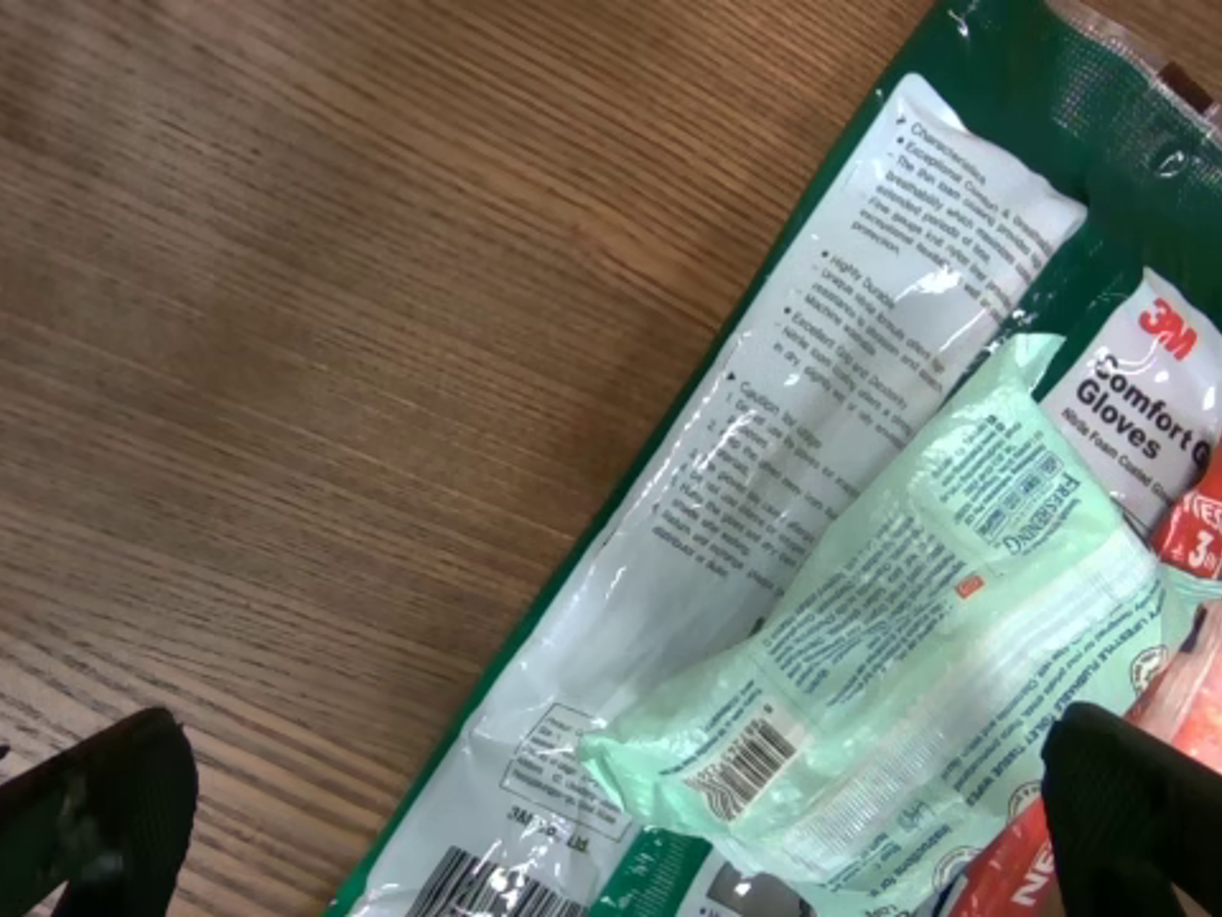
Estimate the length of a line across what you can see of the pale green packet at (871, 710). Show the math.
Actual span ≈ 10.6 cm
Edges: (721, 852), (1103, 493)
Span in pixels = √((1103 − 721)² + (852 − 493)²) = 524 px
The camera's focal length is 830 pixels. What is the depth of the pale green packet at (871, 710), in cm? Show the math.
Depth = focal length × actual span ÷ span in pixels = 830 × 10.6 ÷ 524 = 16.8 cm
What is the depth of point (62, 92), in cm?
16.8
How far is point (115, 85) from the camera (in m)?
0.169
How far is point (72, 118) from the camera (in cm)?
16.8
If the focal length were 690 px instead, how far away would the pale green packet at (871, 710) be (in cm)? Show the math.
Depth = focal length × actual span ÷ span in pixels = 690 × 10.6 ÷ 524 = 14.0 cm
